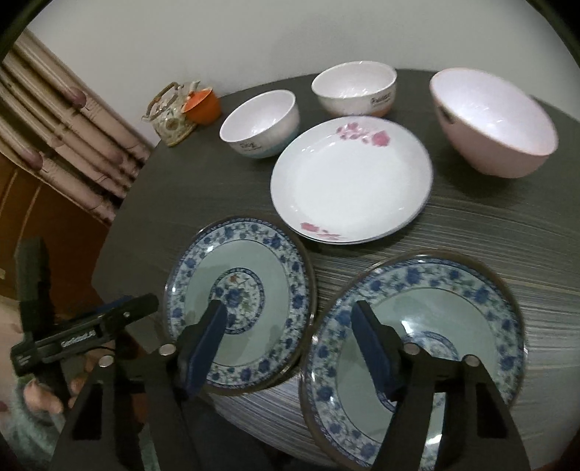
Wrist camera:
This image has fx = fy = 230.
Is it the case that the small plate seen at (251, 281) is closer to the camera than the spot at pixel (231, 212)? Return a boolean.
true

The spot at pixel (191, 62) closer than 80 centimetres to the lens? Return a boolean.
true

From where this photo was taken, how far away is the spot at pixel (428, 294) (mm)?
~151 millimetres

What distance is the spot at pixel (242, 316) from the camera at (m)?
~0.21 metres

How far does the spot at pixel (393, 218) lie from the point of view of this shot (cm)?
~18 centimetres

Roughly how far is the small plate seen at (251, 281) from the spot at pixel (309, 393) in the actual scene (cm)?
~12 centimetres

